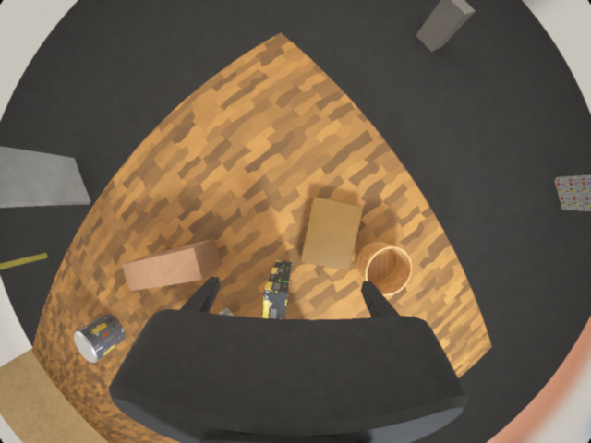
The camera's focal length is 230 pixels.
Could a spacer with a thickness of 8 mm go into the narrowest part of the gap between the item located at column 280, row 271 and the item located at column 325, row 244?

yes

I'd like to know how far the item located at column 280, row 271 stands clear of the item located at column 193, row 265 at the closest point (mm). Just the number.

87

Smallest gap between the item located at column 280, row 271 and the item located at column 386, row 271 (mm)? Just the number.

100

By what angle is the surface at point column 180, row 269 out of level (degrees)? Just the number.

0

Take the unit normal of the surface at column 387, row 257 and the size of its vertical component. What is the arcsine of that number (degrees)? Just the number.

90

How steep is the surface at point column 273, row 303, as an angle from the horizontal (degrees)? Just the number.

0

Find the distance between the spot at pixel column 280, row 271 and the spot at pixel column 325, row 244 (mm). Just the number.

78

